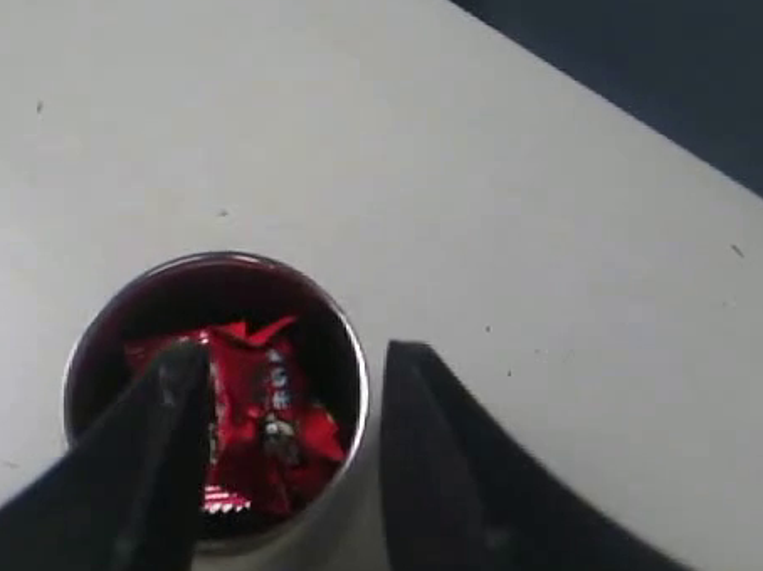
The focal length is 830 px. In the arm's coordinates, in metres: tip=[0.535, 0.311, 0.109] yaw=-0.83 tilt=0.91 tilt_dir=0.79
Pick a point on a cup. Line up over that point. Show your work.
Cup: pixel (340, 318)
Where the gripper would land: (308, 493)
Offset right in the image ≈ 0.007 m
Offset up in the image ≈ 0.036 m
Image right, in the arm's axes = (cos(yaw), sin(yaw)) = (cos(-0.83), sin(-0.83)) = (0.675, -0.738)
Image up, in the arm's axes = (-sin(yaw), cos(yaw)) = (0.738, 0.675)
Move = offset right × image right + offset up × image up = 0.007 × (0.675, -0.738) + 0.036 × (0.738, 0.675) = (0.031, 0.019) m
New position = tip + move = (0.535, 0.311) + (0.031, 0.019) = (0.566, 0.330) m
Distance to move = √(0.031² + 0.019²) = 0.036 m
Already lined up (within 0.02 m)? 0.036 ≥ 0.02, so no
